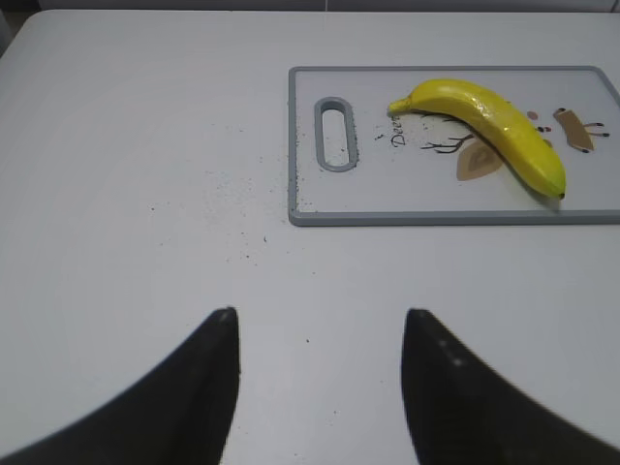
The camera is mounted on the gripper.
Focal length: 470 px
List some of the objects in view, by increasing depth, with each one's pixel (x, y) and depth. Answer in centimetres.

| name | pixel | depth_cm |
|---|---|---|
| yellow banana | [505, 127] | 44.5 |
| gray cutting board | [411, 170] | 45.3 |

